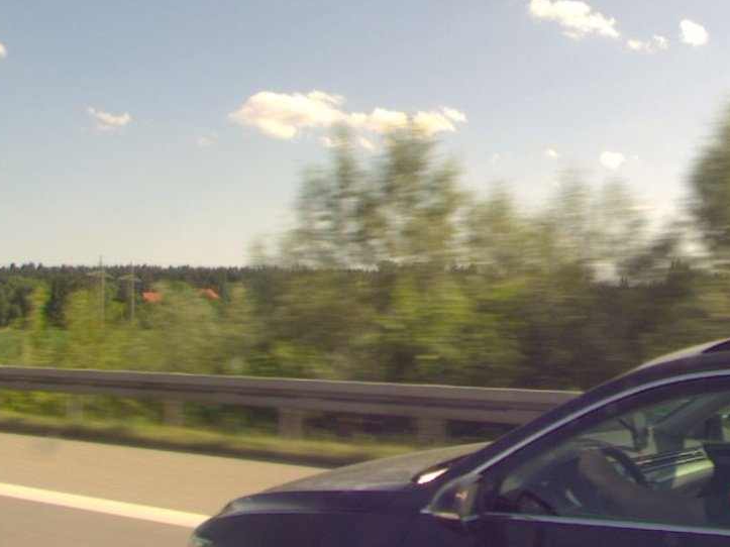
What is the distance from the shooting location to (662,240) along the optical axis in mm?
15576

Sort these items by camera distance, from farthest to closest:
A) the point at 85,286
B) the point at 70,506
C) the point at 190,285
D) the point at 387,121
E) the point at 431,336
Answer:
the point at 85,286, the point at 190,285, the point at 387,121, the point at 431,336, the point at 70,506

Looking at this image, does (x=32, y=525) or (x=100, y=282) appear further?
(x=100, y=282)

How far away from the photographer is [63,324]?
2473cm

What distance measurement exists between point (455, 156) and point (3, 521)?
38.9 feet

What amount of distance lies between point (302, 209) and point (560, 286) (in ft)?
15.4

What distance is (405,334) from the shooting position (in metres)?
13.3

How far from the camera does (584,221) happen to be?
51.5 ft

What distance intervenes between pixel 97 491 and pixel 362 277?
39.1ft

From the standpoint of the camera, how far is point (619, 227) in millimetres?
15810

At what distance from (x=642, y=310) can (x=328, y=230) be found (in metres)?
5.56

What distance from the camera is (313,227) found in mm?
18853

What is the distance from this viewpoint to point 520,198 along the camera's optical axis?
16242 millimetres

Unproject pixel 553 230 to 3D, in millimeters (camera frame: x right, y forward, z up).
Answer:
(3002, 15476, 660)

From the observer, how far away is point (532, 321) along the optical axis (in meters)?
14.5

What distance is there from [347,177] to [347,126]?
2.88 feet

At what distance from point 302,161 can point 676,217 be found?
21.3ft

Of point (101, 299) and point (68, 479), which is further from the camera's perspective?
point (101, 299)

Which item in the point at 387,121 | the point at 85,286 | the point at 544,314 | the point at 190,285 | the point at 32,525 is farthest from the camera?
the point at 85,286

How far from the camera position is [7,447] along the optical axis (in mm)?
11548

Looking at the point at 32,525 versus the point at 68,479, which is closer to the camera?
the point at 32,525

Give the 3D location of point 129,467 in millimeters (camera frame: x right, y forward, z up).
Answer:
(-2163, 9868, -1770)

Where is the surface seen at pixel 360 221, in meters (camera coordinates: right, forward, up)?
(-0.01, 17.90, 0.89)
